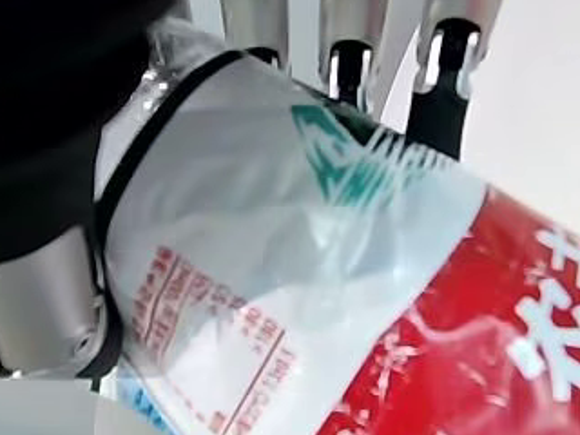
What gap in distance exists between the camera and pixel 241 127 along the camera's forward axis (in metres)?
0.087

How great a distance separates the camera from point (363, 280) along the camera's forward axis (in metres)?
0.081

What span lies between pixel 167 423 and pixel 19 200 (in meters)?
0.050

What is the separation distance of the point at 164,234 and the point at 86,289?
0.014 m

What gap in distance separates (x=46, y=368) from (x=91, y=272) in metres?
0.019

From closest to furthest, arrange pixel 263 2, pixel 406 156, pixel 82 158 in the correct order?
1. pixel 82 158
2. pixel 406 156
3. pixel 263 2

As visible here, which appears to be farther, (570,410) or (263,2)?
(263,2)

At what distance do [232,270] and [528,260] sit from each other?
0.043 meters

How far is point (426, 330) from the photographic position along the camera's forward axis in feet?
0.261

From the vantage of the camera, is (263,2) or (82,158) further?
(263,2)

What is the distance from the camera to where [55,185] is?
6.4 centimetres

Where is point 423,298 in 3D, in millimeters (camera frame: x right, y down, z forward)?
(18, 11, 81)

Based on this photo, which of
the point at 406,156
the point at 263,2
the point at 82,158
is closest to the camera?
the point at 82,158

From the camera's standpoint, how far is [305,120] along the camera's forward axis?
89 mm

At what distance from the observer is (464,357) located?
7.9cm

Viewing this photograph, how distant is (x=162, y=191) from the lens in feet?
0.276

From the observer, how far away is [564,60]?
1.183 feet

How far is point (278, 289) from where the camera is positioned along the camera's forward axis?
81mm

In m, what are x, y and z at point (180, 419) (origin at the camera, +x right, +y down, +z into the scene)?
(-0.017, 0.032, 0.089)

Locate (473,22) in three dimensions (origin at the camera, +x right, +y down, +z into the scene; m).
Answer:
(0.041, -0.044, 0.132)

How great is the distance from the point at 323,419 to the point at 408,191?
35 millimetres

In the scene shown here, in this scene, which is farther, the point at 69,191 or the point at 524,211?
the point at 524,211
